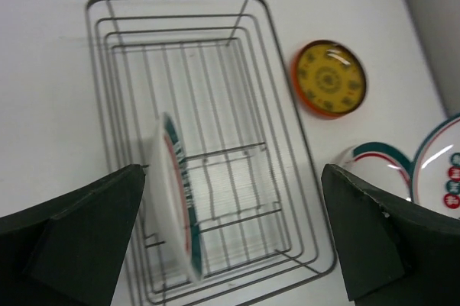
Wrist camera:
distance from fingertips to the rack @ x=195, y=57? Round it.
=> About 39 cm.
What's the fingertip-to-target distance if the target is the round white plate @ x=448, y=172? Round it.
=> About 32 cm.
